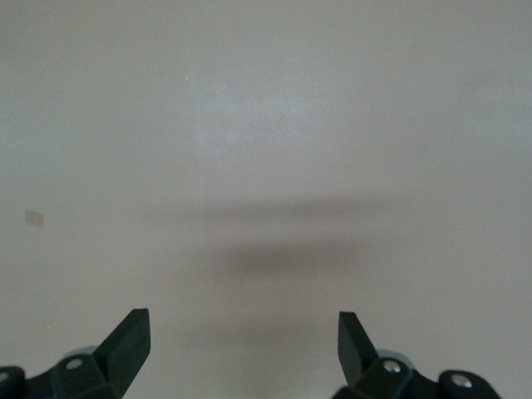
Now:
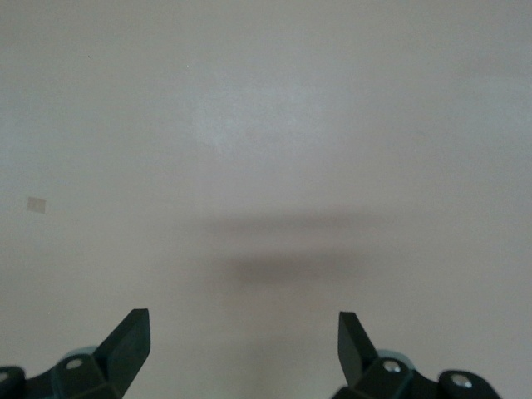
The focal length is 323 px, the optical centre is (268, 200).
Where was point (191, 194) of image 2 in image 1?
[191, 207]
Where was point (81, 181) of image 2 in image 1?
[80, 195]
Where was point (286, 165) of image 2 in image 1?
[287, 179]
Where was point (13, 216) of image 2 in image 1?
[11, 230]
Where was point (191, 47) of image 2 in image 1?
[190, 59]
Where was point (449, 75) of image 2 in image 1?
[453, 86]
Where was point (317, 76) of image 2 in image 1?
[318, 87]
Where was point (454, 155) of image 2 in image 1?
[457, 167]
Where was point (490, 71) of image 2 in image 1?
[495, 82]
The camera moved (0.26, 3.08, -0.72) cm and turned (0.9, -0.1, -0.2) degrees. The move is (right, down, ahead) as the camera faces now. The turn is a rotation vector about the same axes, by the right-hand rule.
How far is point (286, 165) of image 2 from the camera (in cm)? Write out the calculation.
Match in image 1: (287, 179)
Lens distortion: small
With the camera's turn undone = (287, 179) rotated by (-0.9, 0.1, 0.2) degrees = (288, 184)
Shift in y = 184 − 165 = 19 px
Pixels from centre = 184 − 200 = -16 px
Depth = (focal length × move down − pixels from centre × move ahead) / shift = (323 × 3.08 − (-16) × (-0.72)) / 19 = (994.84 − 11.52) / 19 = 983.32 / 19 = 51.8 cm
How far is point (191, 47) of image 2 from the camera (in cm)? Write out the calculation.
Match in image 1: (190, 59)
Lens distortion: small
With the camera's turn undone = (190, 59) rotated by (-0.9, 0.1, 0.2) degrees = (192, 65)
Shift in y = 65 − 47 = 18 px
Pixels from centre = 65 − 200 = -135 px
Depth = (focal length × move down − pixels from centre × move ahead) / shift = (323 × 3.08 − (-135) × (-0.72)) / 18 = (994.84 − 97.2) / 18 = 897.64 / 18 = 49.9 cm
